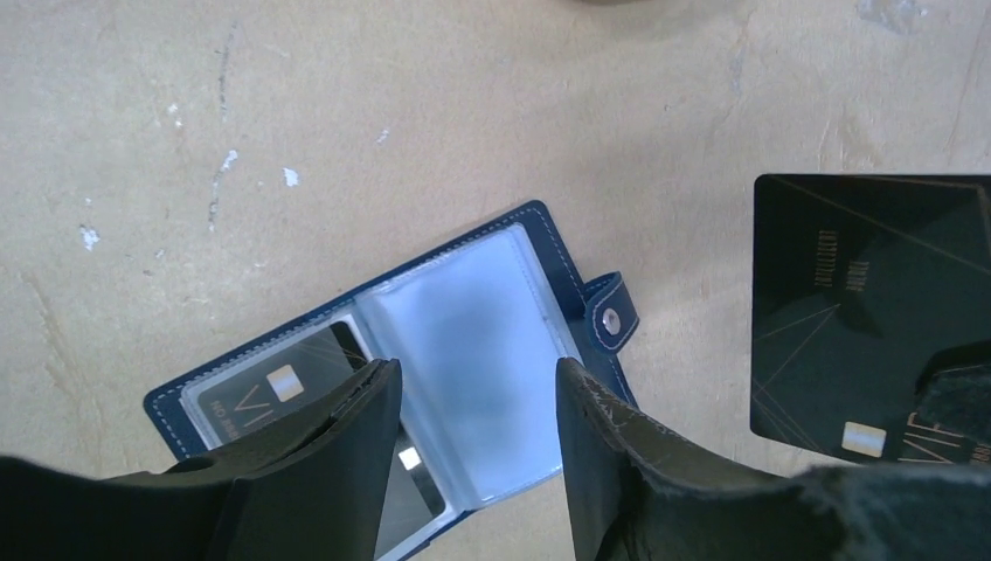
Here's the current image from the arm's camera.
Estimate how much forward motion is left before the fingertips come level with the card holder near (483, 310). A rough figure will do. Spell it out.
thirty-nine millimetres
For alignment with the black credit card near (872, 244), would you move the gripper left or right?
right
Check whether the end effector's approach axis comes within 40 millimetres of the card holder near (483, 310). Return a boolean.
true
